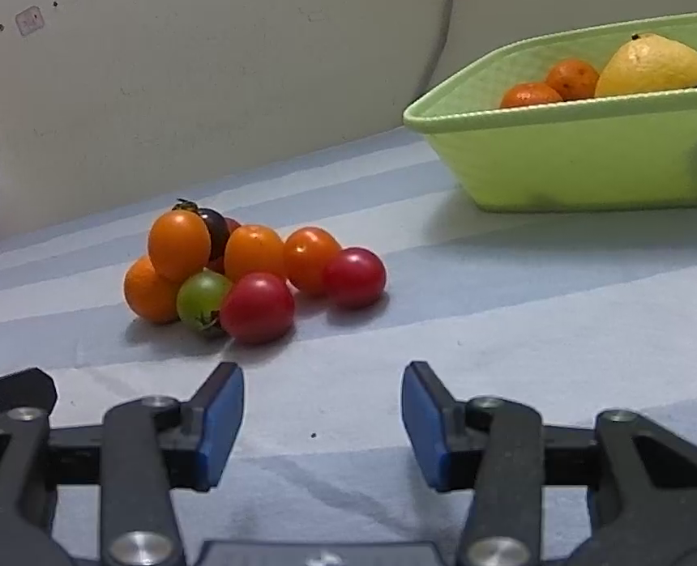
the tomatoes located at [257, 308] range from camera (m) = 0.238
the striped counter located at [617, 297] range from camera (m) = 0.195
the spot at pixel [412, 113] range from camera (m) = 0.283
